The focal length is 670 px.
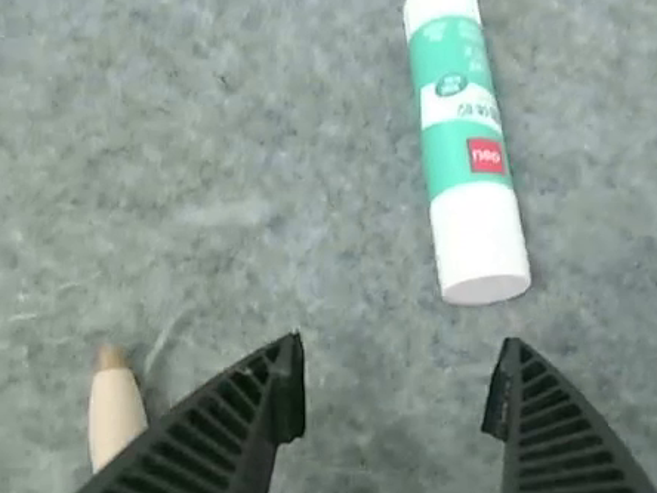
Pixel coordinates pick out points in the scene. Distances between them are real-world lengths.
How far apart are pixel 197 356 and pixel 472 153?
78 millimetres

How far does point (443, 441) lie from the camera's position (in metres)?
0.14

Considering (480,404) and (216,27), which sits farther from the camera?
(216,27)

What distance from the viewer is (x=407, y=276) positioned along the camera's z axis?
15.9cm

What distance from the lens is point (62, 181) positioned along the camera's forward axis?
16.4 centimetres

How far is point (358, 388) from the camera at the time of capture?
0.483 feet

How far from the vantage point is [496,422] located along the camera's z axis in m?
0.12

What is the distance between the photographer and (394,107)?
7.02 inches

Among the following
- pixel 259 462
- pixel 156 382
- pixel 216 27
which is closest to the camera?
pixel 259 462

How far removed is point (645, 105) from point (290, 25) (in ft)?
0.34

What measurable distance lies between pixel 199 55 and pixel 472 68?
7.3 cm

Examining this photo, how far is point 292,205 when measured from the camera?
165mm

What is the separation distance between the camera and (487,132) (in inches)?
6.25

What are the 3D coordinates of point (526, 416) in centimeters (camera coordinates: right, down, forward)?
(3.2, 2.8, 10.7)

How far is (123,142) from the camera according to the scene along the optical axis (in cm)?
16.9

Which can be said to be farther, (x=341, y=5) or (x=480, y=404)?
(x=341, y=5)

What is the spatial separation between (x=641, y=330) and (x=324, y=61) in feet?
0.35

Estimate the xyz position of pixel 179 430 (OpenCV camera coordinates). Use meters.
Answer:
(-0.023, 0.028, 0.105)

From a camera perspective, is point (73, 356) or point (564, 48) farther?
point (564, 48)

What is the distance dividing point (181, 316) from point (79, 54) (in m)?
0.08

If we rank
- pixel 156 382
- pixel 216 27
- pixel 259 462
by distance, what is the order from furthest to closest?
pixel 216 27
pixel 156 382
pixel 259 462

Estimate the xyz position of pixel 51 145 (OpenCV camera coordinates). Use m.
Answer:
(-0.068, -0.025, 0.168)

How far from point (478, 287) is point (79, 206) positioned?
95mm
